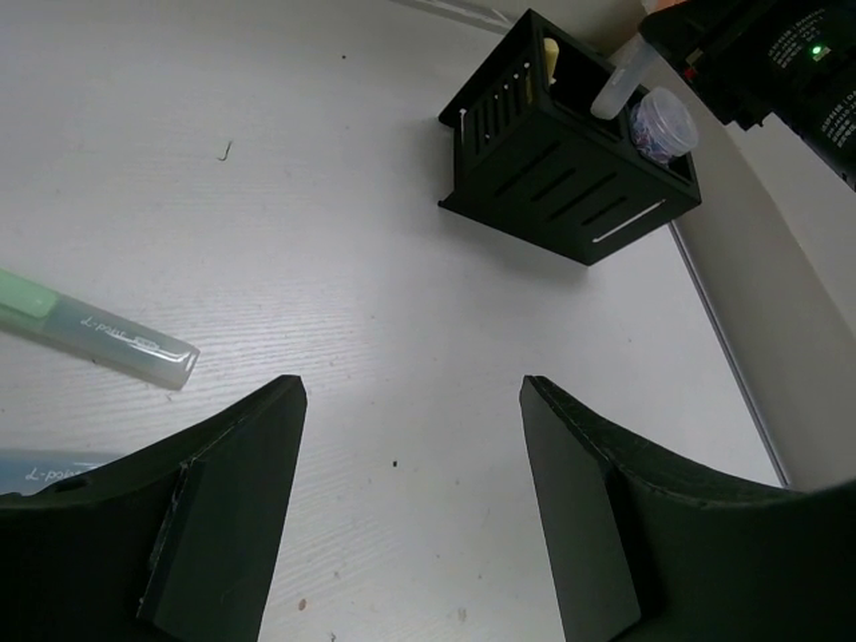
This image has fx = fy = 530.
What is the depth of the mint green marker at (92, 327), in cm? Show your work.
Physical size ~ 2.7 cm
Opposite edges: (81, 356), (100, 309)
Size in the image = sqrt((100 - 81)**2 + (356 - 309)**2) = 51 px
Distance from the camera = focal length * physical size / size in the image = 530 * 2.7 / 51 = 28.1 cm
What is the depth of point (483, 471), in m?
0.386
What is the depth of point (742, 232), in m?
0.664
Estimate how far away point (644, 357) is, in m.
0.545
